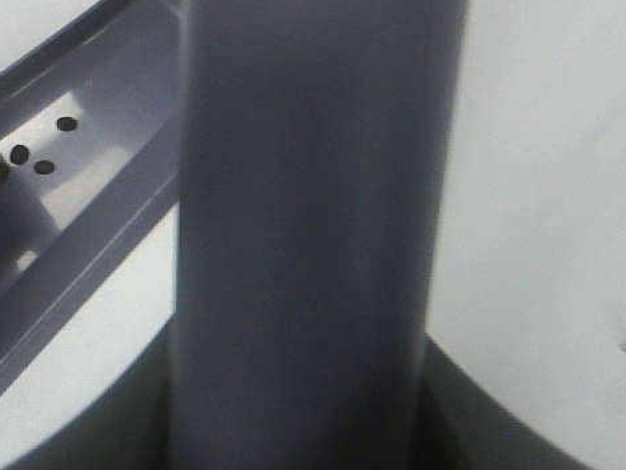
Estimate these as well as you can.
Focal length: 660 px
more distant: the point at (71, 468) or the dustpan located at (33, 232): The dustpan located at (33, 232)
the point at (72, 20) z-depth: 33.2 cm
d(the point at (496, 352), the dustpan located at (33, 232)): 23.5 cm
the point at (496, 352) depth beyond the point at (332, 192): 27.1 cm
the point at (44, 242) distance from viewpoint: 32.0 cm
